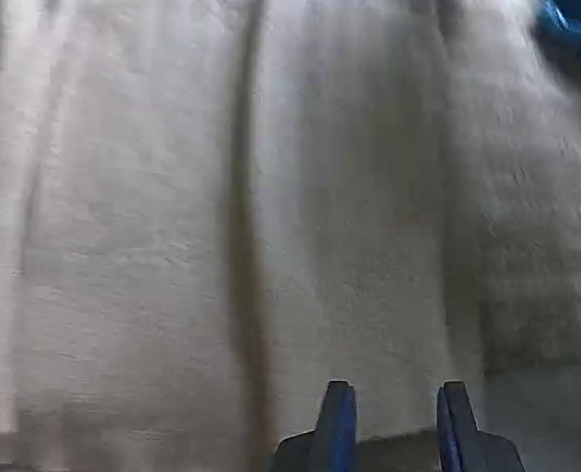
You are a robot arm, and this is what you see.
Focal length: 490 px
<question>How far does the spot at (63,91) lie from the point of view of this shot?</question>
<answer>Around 7.3 in.</answer>
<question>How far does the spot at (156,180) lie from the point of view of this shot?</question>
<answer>Around 7.1 in.</answer>
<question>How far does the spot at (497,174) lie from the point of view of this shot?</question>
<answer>Around 8.3 in.</answer>
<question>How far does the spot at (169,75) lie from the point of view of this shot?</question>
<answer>Around 7.7 in.</answer>
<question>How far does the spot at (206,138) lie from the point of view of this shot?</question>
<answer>Around 7.5 in.</answer>
